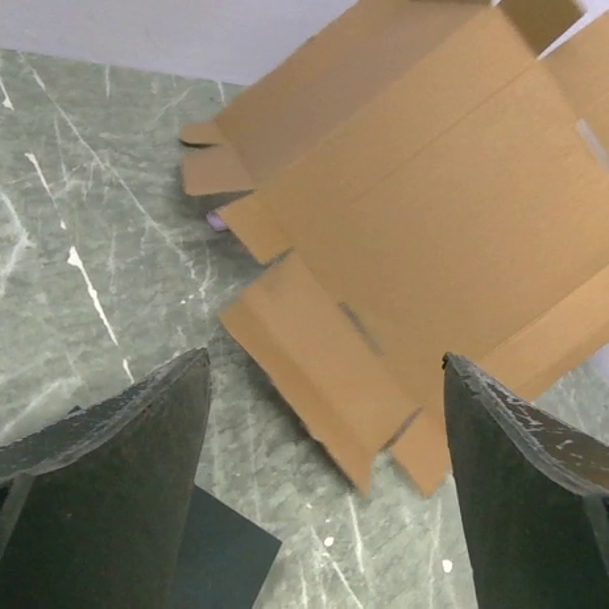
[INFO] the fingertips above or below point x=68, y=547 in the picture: Above.
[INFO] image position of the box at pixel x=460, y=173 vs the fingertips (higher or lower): Higher.
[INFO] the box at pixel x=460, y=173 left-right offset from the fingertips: Right: 9.0 centimeters.
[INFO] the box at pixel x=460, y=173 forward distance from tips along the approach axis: 27.3 centimeters.
